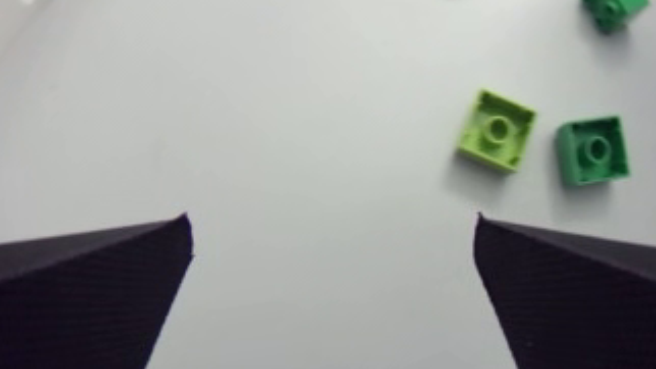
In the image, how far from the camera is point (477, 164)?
0.750ft

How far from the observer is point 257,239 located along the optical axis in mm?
244

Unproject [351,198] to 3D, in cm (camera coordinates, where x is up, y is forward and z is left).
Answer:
(-0.7, 23.7, -1.2)

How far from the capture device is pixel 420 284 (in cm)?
22.9

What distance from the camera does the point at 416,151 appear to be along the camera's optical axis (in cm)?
23.4

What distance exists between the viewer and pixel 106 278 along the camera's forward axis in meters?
0.072

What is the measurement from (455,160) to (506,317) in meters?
0.145

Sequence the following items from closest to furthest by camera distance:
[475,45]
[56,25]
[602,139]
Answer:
[602,139] < [475,45] < [56,25]

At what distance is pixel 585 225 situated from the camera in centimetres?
21.7

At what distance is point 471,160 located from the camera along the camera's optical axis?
22.9 cm

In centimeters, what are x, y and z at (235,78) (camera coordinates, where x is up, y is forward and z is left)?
(5.9, 25.2, 5.3)

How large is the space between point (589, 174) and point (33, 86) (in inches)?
14.06

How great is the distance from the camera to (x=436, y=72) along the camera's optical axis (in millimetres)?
235

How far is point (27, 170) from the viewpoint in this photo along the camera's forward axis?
0.896 ft

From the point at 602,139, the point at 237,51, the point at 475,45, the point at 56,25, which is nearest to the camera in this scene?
the point at 602,139

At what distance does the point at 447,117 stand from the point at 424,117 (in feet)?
0.039

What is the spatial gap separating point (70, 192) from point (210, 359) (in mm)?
137

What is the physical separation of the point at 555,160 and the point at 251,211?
0.163 m

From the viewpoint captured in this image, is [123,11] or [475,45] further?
[123,11]

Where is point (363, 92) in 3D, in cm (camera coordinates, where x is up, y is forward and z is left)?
(4.8, 24.0, -1.9)

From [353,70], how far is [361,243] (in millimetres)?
92

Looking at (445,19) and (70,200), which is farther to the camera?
(70,200)

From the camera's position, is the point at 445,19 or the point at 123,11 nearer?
the point at 445,19
